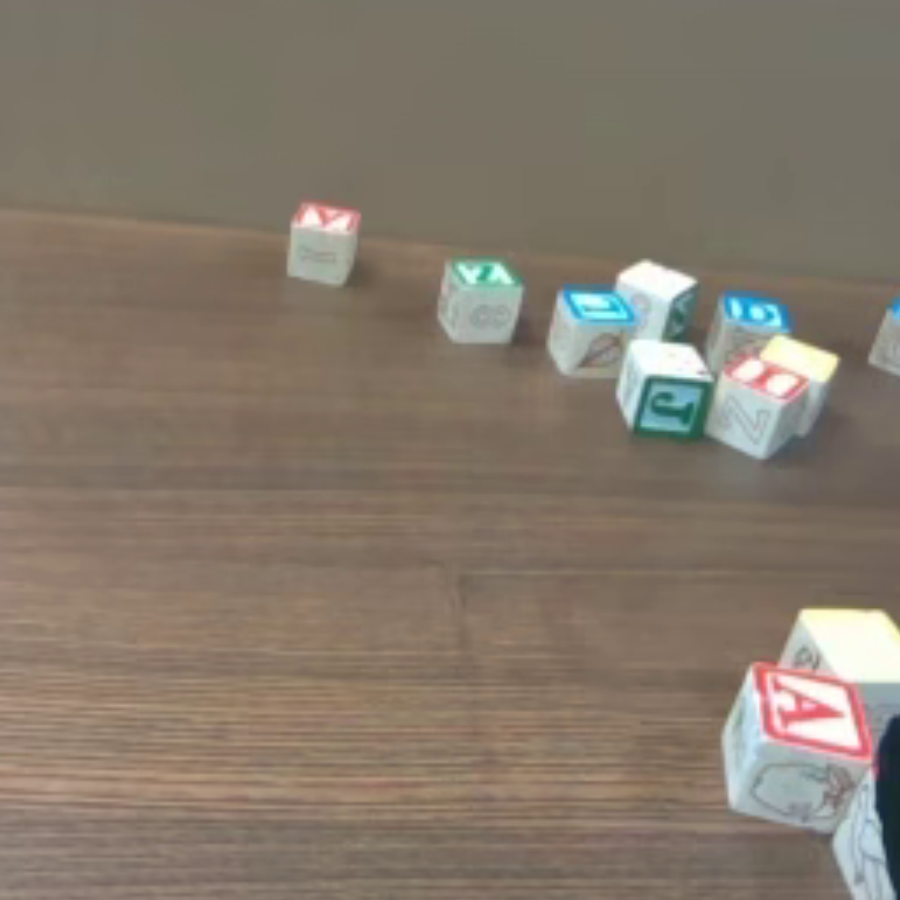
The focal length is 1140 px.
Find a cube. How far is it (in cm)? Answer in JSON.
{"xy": [793, 744], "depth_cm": 29.7}
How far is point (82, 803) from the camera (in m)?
0.287
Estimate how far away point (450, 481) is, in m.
0.431
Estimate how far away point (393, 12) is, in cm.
57.7
